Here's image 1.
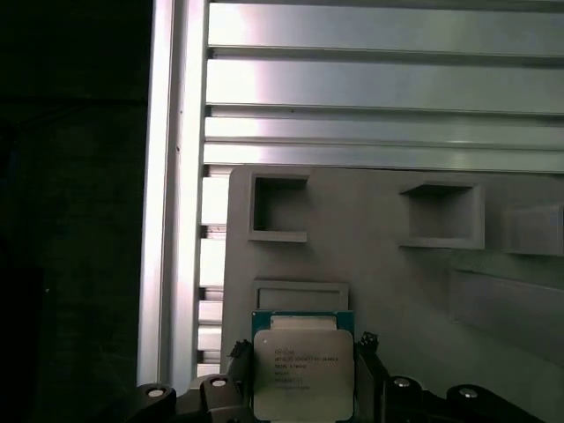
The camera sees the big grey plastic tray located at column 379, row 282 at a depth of 21.9 centimeters.
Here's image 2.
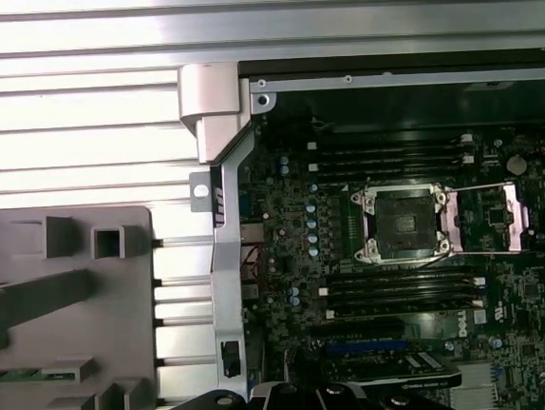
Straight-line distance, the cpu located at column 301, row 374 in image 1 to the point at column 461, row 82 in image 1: 21.1 centimeters.
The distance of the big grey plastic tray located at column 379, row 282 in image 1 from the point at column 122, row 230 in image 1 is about 99.4 centimeters.
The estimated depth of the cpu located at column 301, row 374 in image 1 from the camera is 14.7 centimeters.
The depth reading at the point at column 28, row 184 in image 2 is 38.5 centimeters.
